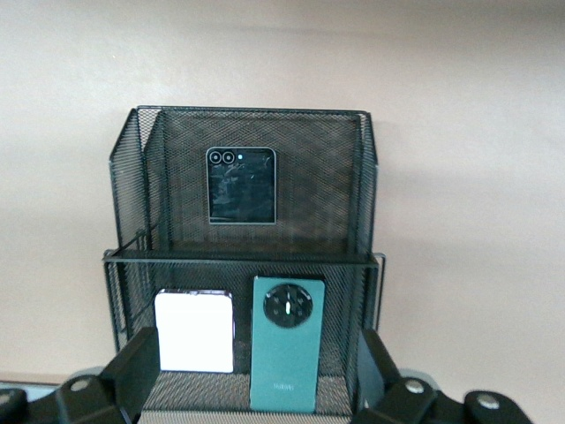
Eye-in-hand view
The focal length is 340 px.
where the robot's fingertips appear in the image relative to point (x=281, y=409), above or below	Above
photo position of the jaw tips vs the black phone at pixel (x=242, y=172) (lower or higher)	Lower
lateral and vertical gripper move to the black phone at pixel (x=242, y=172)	Left by 4.0 cm, up by 7.9 cm
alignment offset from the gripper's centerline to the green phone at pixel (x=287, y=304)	Right by 1.5 cm, down by 4.5 cm
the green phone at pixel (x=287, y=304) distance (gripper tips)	16.3 cm
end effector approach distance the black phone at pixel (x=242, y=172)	27.8 cm
